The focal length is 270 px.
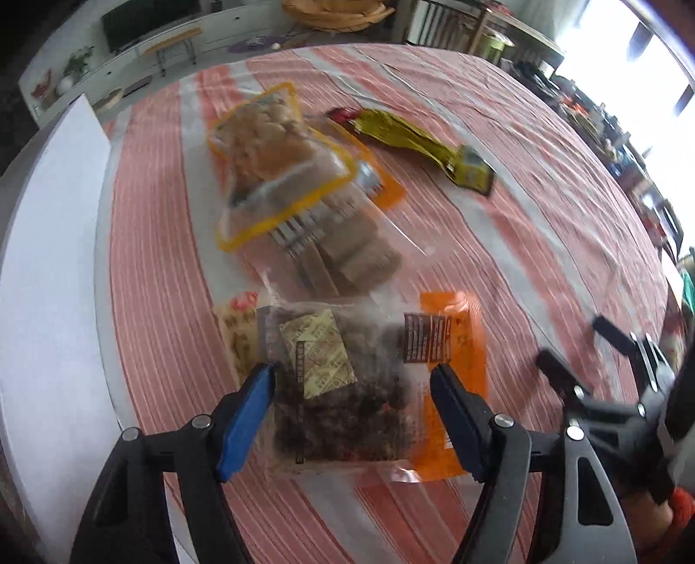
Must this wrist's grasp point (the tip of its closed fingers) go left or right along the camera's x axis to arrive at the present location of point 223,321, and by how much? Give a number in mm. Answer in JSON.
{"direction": "left", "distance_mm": 73}

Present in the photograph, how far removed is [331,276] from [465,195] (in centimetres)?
14.4

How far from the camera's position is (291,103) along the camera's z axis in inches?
6.58

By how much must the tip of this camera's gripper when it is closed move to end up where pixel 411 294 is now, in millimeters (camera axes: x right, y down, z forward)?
(39, -37, 38)

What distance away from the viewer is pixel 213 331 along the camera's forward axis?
149 mm

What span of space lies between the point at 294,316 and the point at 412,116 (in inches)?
10.22

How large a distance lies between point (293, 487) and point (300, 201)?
0.559 ft

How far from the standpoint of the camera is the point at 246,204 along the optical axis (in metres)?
0.152

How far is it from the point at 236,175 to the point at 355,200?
0.272ft

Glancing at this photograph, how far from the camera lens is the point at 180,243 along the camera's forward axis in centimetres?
16.5

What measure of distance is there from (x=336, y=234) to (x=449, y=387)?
0.106 metres

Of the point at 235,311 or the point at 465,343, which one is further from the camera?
the point at 235,311

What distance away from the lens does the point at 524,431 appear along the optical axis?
62 mm

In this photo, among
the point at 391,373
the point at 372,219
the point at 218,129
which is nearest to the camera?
the point at 391,373

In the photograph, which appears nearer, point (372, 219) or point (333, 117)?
point (372, 219)

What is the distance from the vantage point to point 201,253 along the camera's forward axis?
16.4 centimetres

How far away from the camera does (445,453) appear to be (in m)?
0.108

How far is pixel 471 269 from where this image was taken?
7.12 inches

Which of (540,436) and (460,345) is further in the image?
(460,345)

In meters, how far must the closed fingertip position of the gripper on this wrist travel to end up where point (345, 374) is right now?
0.023

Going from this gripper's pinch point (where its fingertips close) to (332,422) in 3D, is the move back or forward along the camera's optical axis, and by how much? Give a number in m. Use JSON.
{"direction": "back", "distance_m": 0.027}

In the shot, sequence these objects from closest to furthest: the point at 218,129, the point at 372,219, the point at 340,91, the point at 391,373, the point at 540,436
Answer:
the point at 540,436 < the point at 391,373 < the point at 372,219 < the point at 218,129 < the point at 340,91

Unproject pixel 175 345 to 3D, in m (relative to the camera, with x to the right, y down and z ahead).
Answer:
(-0.113, 0.031, 0.143)

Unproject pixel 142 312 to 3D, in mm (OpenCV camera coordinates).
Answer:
(-147, 11, 146)

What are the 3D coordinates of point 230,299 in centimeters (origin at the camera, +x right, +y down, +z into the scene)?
(-7.6, 0.1, 15.6)

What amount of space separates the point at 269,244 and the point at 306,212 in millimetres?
30

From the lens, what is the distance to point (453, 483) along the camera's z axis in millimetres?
130
